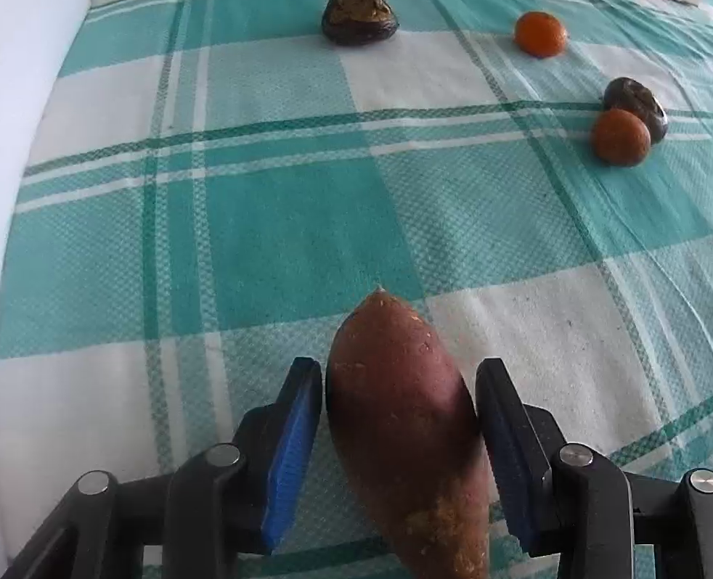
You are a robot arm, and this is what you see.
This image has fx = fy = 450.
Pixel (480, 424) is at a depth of 11.0 cm.
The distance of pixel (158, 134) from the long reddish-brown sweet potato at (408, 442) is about 17.4 cm.
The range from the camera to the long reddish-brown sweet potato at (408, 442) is 10.1 cm.
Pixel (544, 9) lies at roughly 28.2 cm from the camera.
